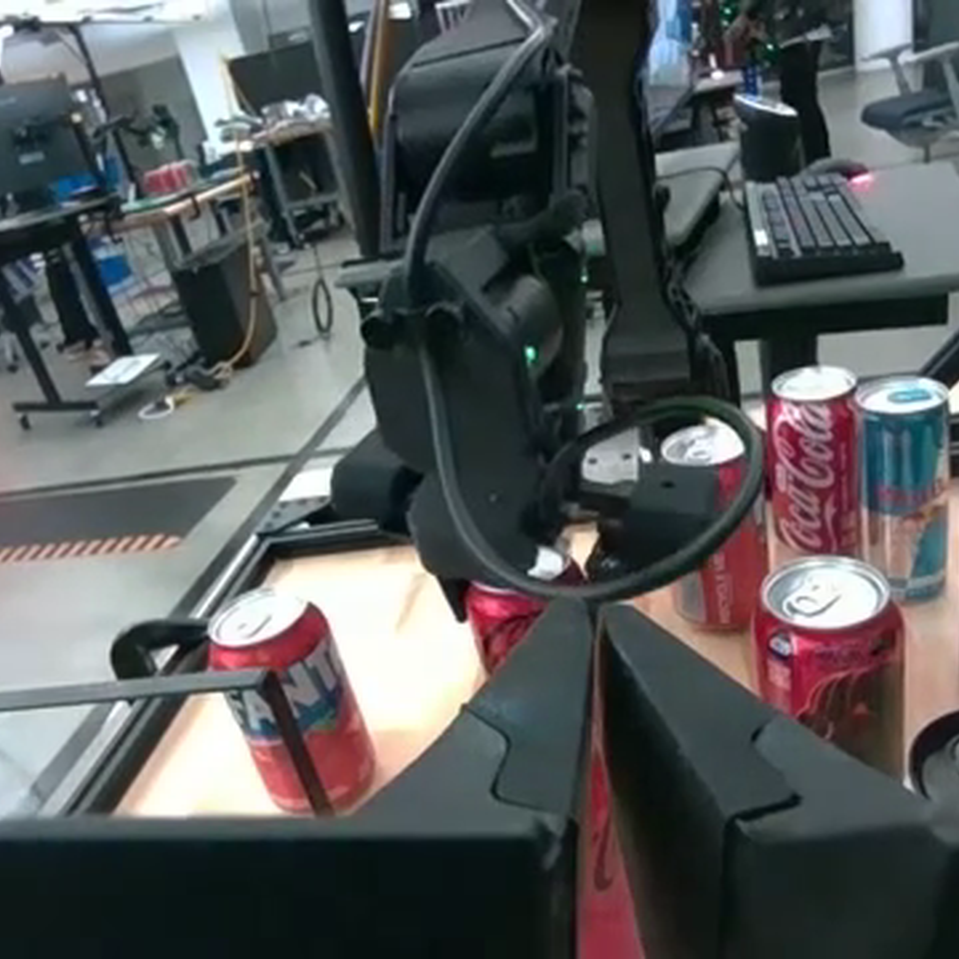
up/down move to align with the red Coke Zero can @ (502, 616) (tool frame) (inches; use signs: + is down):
6.1
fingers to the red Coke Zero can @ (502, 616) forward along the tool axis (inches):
11.5
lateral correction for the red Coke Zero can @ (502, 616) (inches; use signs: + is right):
-0.7
